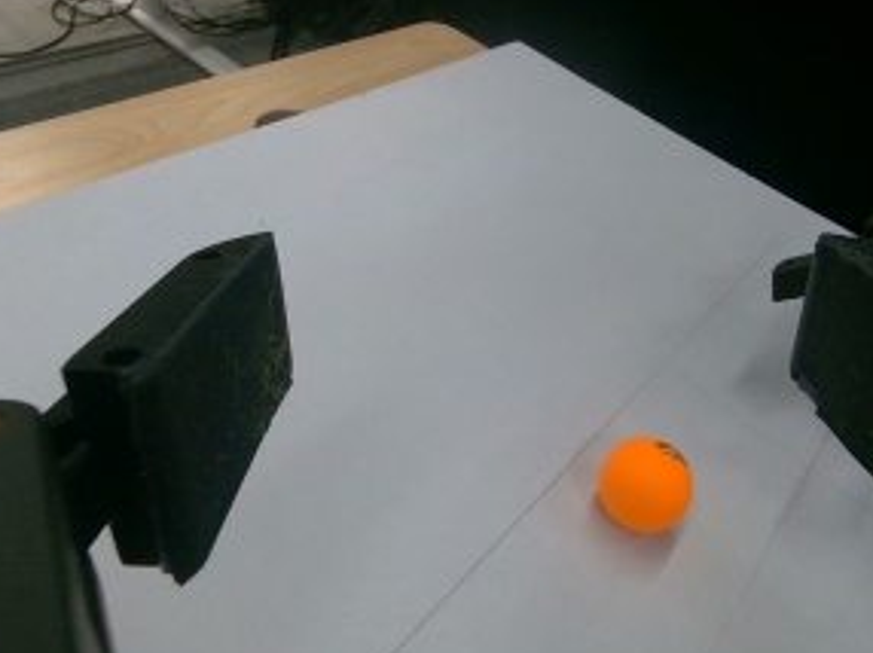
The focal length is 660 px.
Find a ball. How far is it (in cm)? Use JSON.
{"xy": [645, 483], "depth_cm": 27.1}
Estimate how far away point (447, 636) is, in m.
0.247
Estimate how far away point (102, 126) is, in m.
0.447
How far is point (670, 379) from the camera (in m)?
0.367
